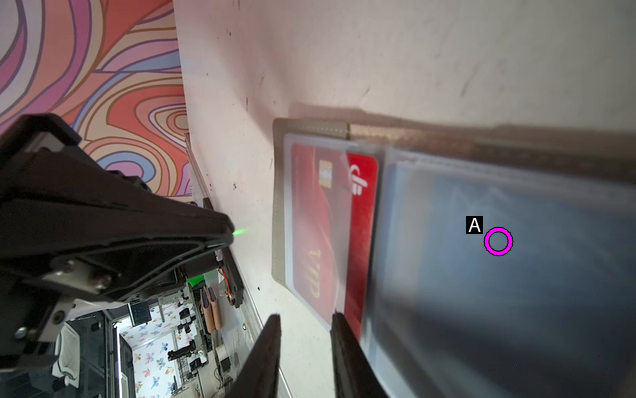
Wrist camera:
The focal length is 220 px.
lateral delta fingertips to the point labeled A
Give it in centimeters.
right: 4.8 cm
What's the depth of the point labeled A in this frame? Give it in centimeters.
5.7 cm
